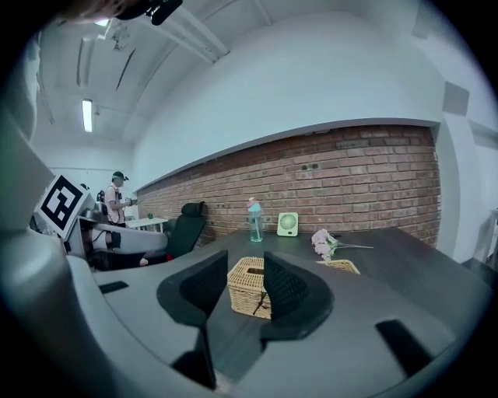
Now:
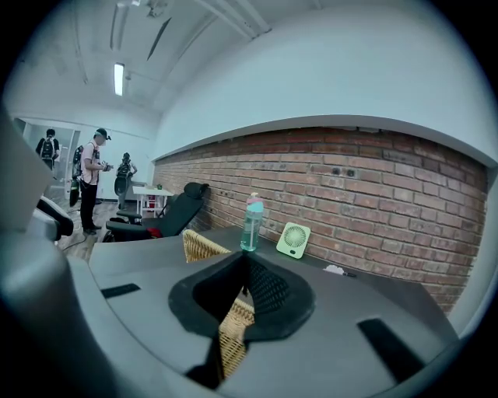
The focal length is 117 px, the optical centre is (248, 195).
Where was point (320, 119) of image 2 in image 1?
[285, 133]
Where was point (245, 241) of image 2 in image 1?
[253, 237]
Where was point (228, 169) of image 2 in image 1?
[219, 184]
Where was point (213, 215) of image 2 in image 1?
[215, 227]
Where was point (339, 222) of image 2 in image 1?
[316, 202]
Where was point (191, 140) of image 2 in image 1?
[177, 165]
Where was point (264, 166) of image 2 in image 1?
[249, 176]
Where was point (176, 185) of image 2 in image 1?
[168, 210]
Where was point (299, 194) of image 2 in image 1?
[282, 191]
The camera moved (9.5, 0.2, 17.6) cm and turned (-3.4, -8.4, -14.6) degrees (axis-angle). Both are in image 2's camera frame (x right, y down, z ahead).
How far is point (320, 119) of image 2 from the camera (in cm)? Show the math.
Same point in image 1: (285, 133)
Lens distortion: too large to triangulate
Depth ≈ 44.7 cm
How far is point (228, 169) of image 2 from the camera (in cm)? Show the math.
Same point in image 1: (219, 184)
Lens distortion: small
Corrected for the turn = (219, 184) rotated by (3.4, 8.4, 14.6) degrees = (241, 173)
Shift in x = 241 − 228 = 13 px
Pixels from centre = 241 − 248 = -7 px
Depth = (focal length × move right − pixels from centre × move ahead) / shift = (117 × 9.5 − (-7) × 17.6) / 13 = (1111.5 − (-123.2)) / 13 = 1234.7 / 13 = 95.0 cm
